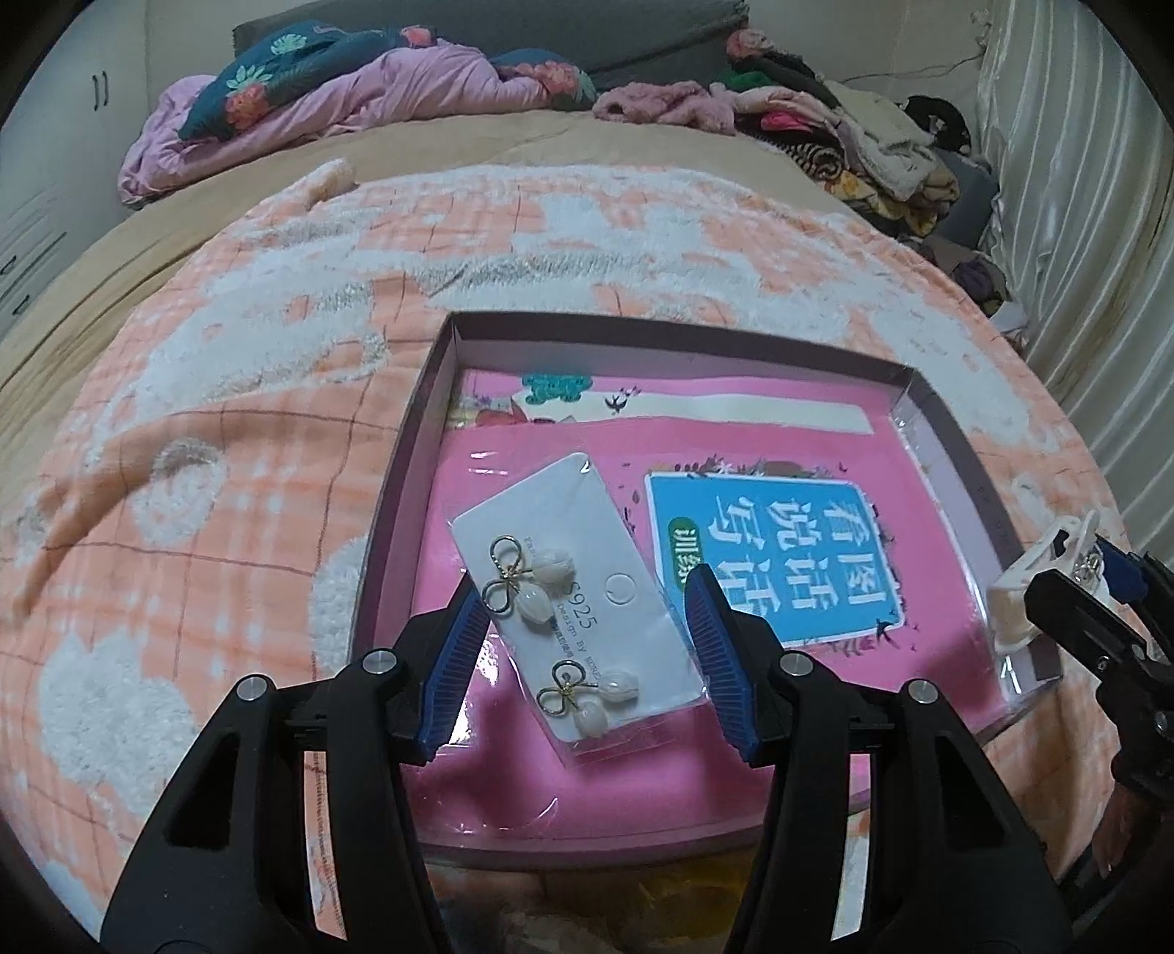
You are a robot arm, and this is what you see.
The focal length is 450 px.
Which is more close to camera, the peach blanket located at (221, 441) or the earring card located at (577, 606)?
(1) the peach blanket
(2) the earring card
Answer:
2
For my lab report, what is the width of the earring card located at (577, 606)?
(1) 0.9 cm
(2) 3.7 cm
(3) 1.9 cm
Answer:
2
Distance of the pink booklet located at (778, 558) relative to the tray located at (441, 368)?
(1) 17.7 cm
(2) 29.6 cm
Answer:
1
